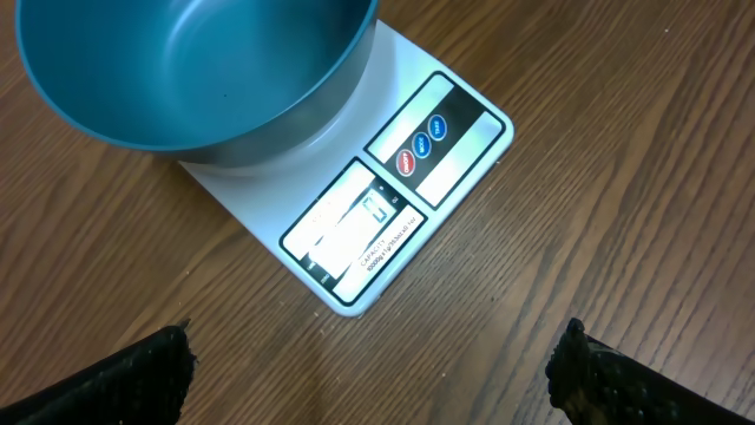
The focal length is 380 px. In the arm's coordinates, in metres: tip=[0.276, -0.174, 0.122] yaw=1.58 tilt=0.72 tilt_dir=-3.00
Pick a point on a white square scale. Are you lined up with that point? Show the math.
White square scale: pixel (345, 204)
Going straight down, the gripper lands at: (402, 330)
Gap right in the picture ≈ -0.031 m
Gap up in the picture ≈ 0.069 m
Picture right, in the arm's axes = (cos(yaw), sin(yaw)) = (cos(1.58), sin(1.58)) = (-0.009, 1.000)
Picture up, in the arm's axes = (-sin(yaw), cos(yaw)) = (-1.000, -0.009)
Move = gap right × picture right + gap up × picture up = -0.031 × (-0.009, 1.000) + 0.069 × (-1.000, -0.009) = (-0.069, -0.032) m
Target = tip + move = (0.276, -0.174) + (-0.069, -0.032) = (0.207, -0.206) m
Length of the move = √((-0.069)² + (-0.032)²) = 0.076 m
Lined up (within 0.02 m)? 0.076 ≥ 0.02, so no
